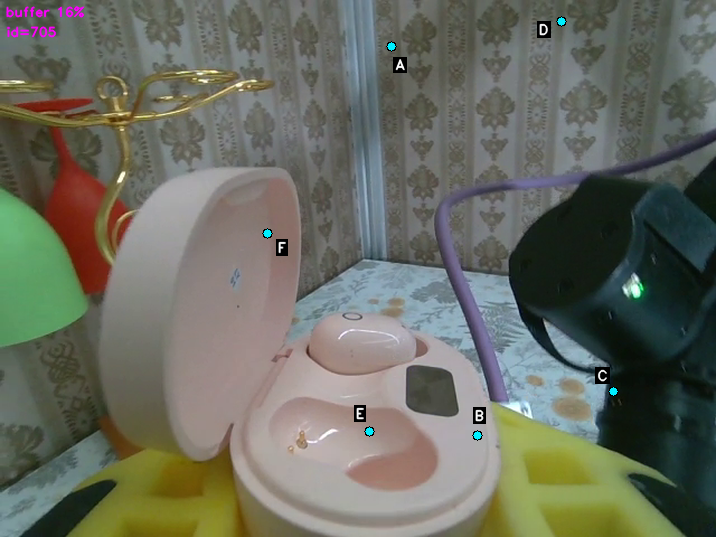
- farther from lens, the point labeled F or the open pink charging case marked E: the point labeled F
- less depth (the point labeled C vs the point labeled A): the point labeled C
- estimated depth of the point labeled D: 677 mm
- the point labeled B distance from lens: 62 mm
